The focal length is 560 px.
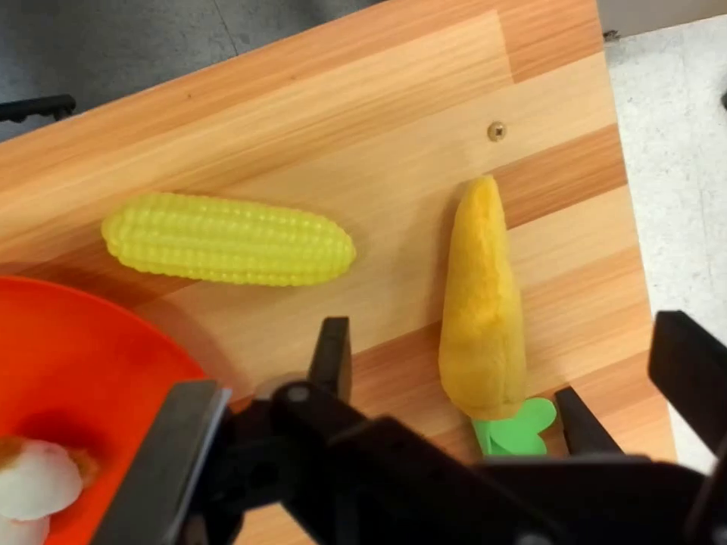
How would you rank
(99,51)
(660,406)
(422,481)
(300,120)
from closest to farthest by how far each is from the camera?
(422,481) → (300,120) → (660,406) → (99,51)

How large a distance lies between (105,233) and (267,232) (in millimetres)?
57

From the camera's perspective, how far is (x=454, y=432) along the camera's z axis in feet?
0.916

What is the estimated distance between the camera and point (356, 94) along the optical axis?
222 mm

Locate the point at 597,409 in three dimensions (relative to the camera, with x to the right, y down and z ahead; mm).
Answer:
(122, 71, 279)

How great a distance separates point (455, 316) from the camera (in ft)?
0.778

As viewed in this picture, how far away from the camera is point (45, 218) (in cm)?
22.9

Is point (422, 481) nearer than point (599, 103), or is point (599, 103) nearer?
point (422, 481)

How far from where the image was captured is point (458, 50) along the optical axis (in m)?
0.219

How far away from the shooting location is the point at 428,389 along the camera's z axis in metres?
0.270

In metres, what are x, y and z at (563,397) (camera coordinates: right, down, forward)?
(0.099, 0.062, 0.269)

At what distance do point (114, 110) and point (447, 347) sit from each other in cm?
16.3

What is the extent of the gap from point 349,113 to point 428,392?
0.447ft

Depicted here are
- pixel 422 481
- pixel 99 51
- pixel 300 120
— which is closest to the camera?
pixel 422 481

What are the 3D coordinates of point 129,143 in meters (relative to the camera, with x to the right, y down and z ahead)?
(-0.089, -0.050, 0.222)

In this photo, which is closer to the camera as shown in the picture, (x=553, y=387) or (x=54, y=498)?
(x=54, y=498)

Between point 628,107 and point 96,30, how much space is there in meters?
0.706

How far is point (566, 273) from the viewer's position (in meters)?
0.255

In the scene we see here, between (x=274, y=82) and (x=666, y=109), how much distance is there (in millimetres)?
716

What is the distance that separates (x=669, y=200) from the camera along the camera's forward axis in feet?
2.602

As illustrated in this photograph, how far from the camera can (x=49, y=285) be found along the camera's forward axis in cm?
22.0

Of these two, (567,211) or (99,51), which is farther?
(99,51)
